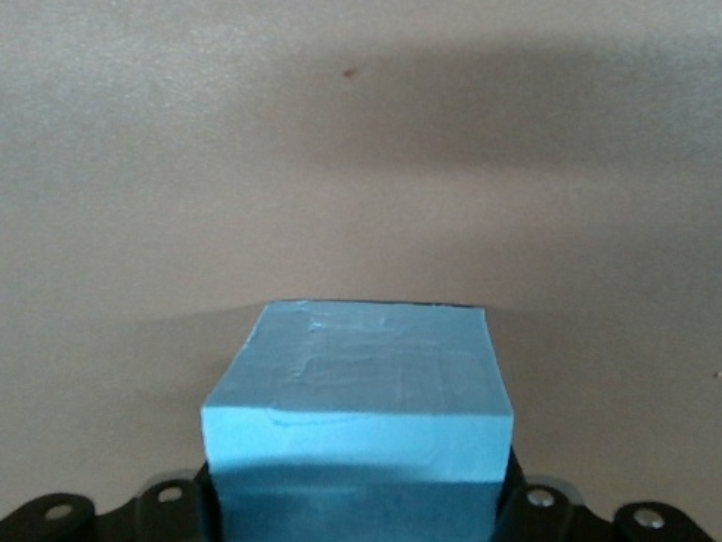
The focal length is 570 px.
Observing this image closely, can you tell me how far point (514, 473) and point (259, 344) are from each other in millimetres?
66

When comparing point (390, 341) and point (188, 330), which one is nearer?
point (390, 341)

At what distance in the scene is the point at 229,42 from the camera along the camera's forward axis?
0.145 m

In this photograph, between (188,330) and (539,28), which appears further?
(188,330)

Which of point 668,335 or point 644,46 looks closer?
point 644,46

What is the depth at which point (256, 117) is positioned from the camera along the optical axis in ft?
0.493

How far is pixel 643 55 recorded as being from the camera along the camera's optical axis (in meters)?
0.140

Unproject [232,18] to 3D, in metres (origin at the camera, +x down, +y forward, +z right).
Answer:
(-0.063, 0.144, -0.032)

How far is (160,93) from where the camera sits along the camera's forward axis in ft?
0.491

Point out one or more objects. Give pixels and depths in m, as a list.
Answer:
- blue block (355, 443): 0.117 m

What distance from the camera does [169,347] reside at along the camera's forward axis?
17.0cm

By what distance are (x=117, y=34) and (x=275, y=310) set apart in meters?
0.081

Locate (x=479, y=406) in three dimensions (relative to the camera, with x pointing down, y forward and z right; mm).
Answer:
(28, 117, 24)

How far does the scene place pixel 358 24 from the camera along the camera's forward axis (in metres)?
0.142

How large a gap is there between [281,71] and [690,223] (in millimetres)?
119

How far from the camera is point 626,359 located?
0.541 feet

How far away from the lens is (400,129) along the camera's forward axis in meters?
0.149

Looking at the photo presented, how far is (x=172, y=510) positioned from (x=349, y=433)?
3.6 centimetres
